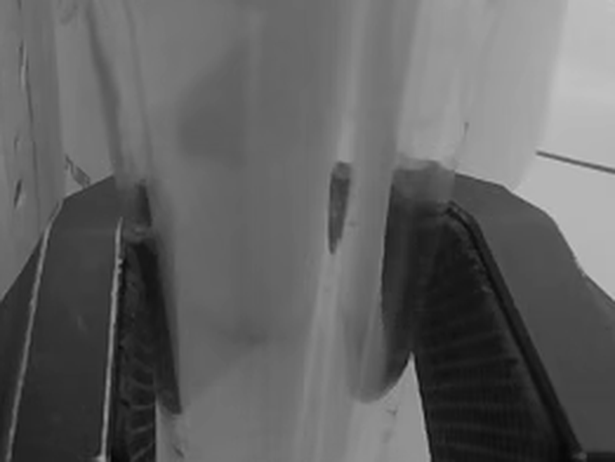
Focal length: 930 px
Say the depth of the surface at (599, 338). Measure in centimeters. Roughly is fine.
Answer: About 7 centimeters.
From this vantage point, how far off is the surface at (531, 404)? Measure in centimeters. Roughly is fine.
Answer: About 7 centimeters.
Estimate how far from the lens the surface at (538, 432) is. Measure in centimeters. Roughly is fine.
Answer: About 7 centimeters.
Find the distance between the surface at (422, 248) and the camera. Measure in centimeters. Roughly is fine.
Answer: About 8 centimeters.
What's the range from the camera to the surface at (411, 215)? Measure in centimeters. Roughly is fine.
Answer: About 8 centimeters.
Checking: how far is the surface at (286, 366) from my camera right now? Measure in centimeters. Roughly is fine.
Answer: About 9 centimeters.
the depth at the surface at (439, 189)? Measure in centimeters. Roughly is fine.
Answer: About 8 centimeters.
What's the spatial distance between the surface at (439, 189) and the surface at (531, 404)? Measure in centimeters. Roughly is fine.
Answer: About 2 centimeters.
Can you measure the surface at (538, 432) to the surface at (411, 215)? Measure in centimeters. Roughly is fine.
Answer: About 2 centimeters.
